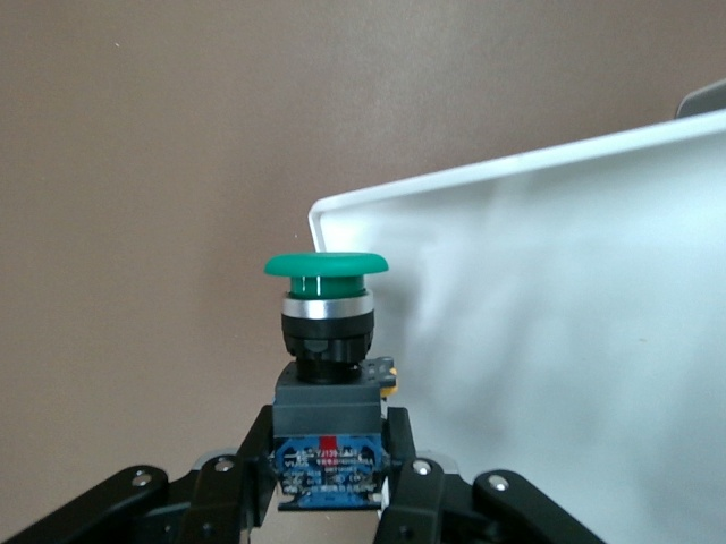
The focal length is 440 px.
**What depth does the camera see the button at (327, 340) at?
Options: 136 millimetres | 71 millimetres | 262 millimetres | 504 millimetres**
136 millimetres

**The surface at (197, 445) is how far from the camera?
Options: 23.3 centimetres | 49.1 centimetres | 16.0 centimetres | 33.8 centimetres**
33.8 centimetres

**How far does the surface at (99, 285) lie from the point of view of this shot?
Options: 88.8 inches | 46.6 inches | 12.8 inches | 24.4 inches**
12.8 inches

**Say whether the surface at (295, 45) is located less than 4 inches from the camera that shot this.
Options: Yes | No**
No

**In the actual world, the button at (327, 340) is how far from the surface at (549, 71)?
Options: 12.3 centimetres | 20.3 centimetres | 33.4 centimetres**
20.3 centimetres

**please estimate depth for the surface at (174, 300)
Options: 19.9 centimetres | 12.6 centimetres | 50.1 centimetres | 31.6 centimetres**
31.6 centimetres

